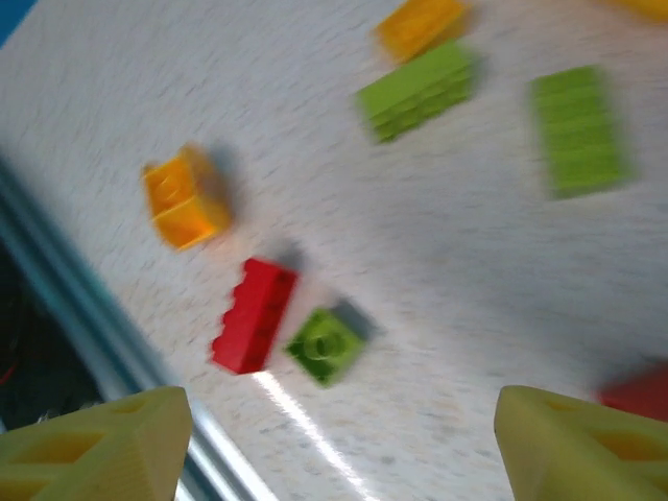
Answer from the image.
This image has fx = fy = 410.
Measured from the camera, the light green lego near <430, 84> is twenty-two centimetres away.
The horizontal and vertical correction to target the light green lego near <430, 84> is five centimetres right and six centimetres up.
